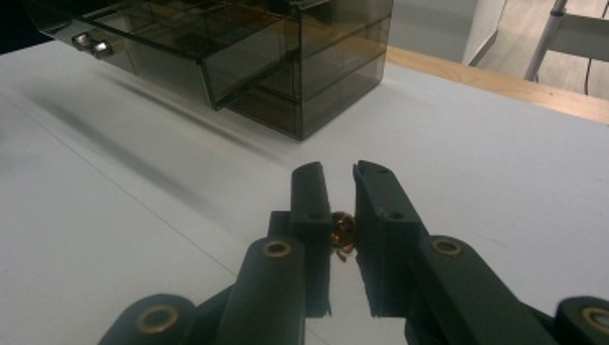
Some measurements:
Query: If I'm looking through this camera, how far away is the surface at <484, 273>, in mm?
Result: Close to 64 millimetres.
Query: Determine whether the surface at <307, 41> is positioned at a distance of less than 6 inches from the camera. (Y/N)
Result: N
